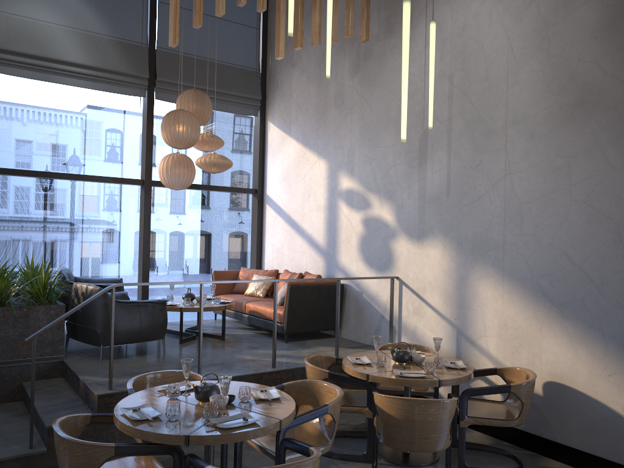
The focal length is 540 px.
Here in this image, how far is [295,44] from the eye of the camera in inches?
229

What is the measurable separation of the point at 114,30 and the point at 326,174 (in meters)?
3.50

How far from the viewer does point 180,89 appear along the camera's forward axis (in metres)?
7.88

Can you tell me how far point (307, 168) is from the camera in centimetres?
769

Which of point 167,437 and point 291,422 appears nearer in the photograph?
point 167,437

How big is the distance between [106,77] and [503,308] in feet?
19.1

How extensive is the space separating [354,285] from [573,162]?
307 cm

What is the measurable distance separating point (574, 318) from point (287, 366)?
261 centimetres

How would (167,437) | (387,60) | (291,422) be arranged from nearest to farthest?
(167,437)
(291,422)
(387,60)

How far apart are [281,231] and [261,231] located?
0.58 metres

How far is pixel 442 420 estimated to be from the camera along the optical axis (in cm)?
359

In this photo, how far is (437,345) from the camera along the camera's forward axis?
4.55 meters

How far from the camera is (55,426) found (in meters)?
2.89

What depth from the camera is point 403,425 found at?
360cm

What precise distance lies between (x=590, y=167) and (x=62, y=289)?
18.5 ft

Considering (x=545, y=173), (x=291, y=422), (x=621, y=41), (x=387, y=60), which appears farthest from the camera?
(x=387, y=60)

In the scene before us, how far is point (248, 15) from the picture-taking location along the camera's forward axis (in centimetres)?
858

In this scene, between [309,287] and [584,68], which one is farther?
[309,287]

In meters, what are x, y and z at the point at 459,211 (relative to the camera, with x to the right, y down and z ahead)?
(1.48, -0.23, 5.42)

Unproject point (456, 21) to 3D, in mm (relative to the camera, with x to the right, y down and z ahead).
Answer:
(1478, -2168, 5517)

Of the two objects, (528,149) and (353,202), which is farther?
(353,202)

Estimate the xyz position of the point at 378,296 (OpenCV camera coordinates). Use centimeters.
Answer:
(79, 74, 638)

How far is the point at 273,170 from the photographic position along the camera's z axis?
27.8 feet
